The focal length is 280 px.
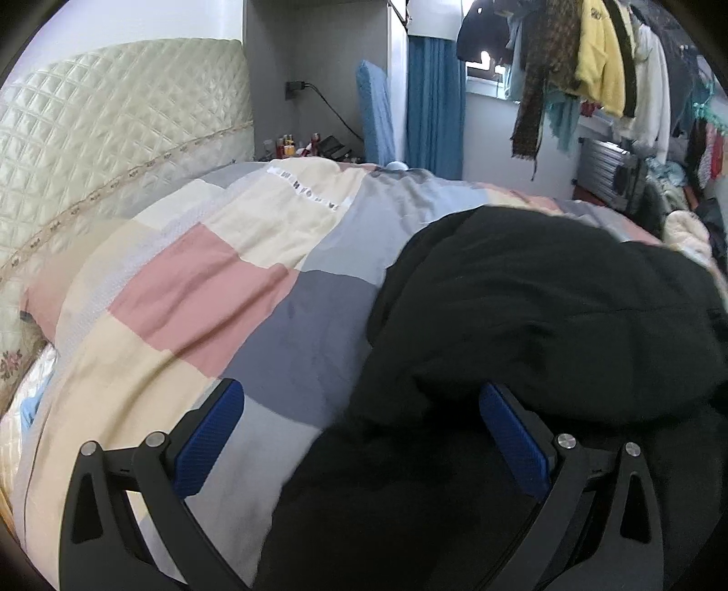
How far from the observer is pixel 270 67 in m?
0.776

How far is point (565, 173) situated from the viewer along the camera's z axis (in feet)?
5.197

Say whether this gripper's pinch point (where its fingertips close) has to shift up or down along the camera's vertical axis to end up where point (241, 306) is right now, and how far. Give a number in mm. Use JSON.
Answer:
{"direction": "up", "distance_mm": 26}

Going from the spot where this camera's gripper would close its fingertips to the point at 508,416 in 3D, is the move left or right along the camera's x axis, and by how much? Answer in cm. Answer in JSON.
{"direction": "right", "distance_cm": 5.2}

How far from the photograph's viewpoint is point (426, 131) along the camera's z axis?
160.3 cm

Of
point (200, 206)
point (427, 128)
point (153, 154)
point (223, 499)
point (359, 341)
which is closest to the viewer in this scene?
point (223, 499)

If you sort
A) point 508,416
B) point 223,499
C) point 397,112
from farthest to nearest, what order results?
point 397,112
point 223,499
point 508,416

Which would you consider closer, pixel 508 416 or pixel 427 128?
pixel 508 416

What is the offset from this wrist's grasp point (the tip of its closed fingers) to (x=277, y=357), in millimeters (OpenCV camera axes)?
(-77, 20, 118)

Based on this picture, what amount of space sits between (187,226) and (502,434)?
0.417 m

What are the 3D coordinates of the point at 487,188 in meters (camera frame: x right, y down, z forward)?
(0.317, -0.276, 0.610)

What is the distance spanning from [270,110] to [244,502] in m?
1.197

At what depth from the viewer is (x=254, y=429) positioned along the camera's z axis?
186mm

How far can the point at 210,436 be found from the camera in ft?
0.247

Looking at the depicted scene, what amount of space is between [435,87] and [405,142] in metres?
0.464

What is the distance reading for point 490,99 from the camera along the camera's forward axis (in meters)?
1.418

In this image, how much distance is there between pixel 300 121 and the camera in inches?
42.90

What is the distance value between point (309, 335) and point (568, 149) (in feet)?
5.636

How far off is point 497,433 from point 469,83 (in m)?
2.129

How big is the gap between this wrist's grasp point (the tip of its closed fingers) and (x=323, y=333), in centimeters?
14.8

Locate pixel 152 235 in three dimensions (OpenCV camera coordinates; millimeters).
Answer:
(-292, -89, 305)

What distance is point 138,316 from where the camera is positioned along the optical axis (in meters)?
0.228

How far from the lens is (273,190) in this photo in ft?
1.500

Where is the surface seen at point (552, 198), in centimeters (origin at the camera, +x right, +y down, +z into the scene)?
(52.7, -27.4, 59.8)

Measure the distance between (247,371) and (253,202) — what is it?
305 mm

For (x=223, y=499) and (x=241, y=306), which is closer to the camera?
(x=223, y=499)
